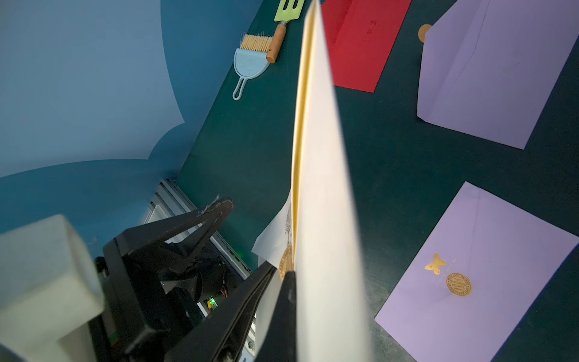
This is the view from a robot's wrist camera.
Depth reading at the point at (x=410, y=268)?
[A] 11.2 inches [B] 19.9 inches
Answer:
A
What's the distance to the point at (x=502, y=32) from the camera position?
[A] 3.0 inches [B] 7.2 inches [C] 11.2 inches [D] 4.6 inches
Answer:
C
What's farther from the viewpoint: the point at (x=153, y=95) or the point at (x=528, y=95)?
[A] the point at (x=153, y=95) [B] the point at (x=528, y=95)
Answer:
A
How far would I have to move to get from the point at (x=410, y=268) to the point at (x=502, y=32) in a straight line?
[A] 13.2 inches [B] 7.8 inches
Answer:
A
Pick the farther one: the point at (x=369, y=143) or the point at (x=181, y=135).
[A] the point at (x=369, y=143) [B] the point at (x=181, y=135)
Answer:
B
